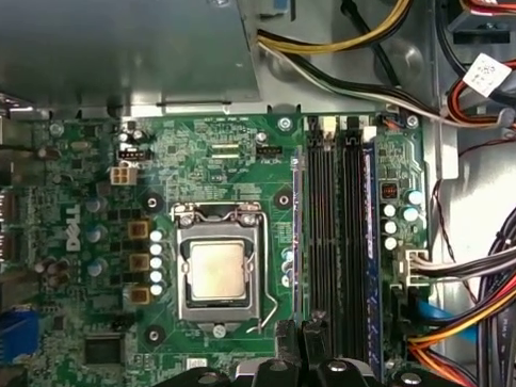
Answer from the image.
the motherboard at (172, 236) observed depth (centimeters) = 23.9
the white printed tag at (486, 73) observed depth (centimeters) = 16.8
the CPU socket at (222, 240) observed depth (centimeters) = 23.5
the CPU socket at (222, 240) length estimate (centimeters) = 6.6
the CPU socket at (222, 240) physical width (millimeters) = 46
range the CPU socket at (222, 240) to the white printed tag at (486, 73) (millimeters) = 153
